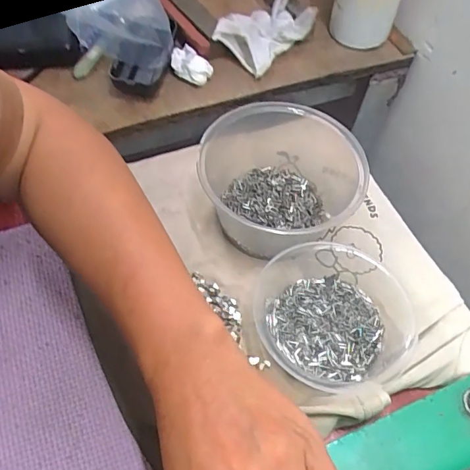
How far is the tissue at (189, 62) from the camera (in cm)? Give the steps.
Opposite edges: (173, 48), (210, 78)
Physical span ≈ 4.9 cm
Apparent span = √((210 - 173)² + (78 - 48)²) = 48 px
Focal length ≈ 460 px
Distance from the camera = focal length × physical span / apparent span = 460 × 4.9 / 48 = 47.0 cm
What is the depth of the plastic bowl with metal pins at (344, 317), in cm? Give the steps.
Opposite edges: (253, 318), (415, 318)
Physical span ≈ 13.5 cm
Apparent span = 415 - 253 = 162 px
Distance from the camera = focal length × physical span / apparent span = 460 × 13.5 / 162 = 38.3 cm
